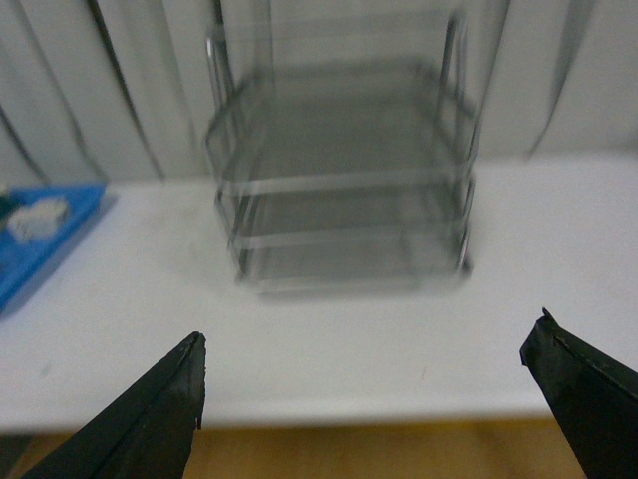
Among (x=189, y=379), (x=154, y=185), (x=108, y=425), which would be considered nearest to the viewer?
(x=108, y=425)

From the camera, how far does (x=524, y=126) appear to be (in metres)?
0.64

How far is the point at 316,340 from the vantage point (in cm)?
43.5

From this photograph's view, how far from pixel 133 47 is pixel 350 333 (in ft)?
1.67

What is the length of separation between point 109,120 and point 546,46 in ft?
2.22

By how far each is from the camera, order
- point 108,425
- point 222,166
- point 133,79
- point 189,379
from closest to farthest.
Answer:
1. point 108,425
2. point 189,379
3. point 222,166
4. point 133,79

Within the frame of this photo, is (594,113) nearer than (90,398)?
No

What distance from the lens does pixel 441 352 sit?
41.5 centimetres

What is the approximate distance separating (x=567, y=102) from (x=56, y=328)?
0.78m

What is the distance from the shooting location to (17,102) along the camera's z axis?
0.62 metres

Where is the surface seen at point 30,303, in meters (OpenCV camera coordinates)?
(-0.370, 0.076, 0.504)

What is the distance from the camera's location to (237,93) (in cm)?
57.3

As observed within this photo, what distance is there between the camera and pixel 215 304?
48.6 cm

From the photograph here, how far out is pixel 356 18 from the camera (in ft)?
1.81

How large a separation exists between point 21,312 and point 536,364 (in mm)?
582

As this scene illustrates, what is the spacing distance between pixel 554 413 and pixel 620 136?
2.400 feet

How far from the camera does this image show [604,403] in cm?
7.7

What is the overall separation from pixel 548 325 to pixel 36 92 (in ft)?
2.48

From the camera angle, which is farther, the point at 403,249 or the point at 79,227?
the point at 79,227

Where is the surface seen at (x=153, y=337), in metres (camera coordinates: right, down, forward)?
(-0.189, 0.106, 0.449)

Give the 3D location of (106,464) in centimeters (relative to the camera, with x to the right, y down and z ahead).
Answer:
(-3.4, 3.5, 6.2)

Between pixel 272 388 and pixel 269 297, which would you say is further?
pixel 269 297

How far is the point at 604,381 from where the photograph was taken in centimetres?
7.7
